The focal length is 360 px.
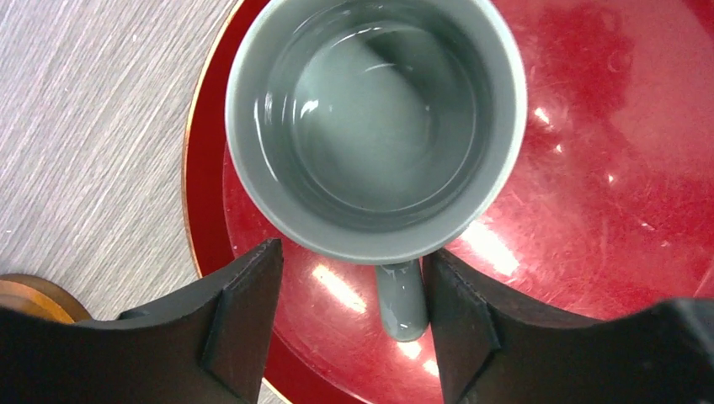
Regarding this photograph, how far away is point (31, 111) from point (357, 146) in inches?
8.31

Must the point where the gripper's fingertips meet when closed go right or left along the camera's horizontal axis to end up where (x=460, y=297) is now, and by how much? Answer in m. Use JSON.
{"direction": "right", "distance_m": 0.029}

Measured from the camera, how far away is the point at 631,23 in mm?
168

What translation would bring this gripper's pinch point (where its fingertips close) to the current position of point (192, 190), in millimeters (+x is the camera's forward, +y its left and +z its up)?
(38, 82, 25)

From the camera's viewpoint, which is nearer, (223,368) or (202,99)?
(223,368)

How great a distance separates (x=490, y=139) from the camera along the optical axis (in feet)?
0.360

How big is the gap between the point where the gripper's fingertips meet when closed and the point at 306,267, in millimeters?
72

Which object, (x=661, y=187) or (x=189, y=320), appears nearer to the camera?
(x=189, y=320)

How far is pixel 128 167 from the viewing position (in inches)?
8.46

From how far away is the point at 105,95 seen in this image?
8.15 inches

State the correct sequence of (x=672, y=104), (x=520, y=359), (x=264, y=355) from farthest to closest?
(x=672, y=104) → (x=264, y=355) → (x=520, y=359)

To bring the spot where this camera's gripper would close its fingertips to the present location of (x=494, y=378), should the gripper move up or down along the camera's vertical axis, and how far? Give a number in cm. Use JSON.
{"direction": "down", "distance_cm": 1.7}

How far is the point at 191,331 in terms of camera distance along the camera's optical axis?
69 mm

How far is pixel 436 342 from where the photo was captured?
12.4 centimetres

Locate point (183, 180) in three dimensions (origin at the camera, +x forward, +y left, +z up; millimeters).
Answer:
(183, 88, 12)

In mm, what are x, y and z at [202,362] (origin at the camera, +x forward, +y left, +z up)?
(74, 32, -33)

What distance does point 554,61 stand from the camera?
6.94 inches

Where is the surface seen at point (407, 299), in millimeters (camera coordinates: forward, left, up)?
(125, -17, -32)

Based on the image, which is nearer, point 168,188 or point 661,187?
point 661,187

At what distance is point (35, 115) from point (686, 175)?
360 mm

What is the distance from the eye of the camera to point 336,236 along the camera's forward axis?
11.7 cm

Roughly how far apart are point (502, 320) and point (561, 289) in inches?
6.18

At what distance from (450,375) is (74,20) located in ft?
0.842

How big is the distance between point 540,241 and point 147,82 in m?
0.234

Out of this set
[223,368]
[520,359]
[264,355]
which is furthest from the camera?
[264,355]

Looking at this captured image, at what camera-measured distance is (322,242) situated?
0.115 meters

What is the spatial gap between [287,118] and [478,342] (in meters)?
0.094
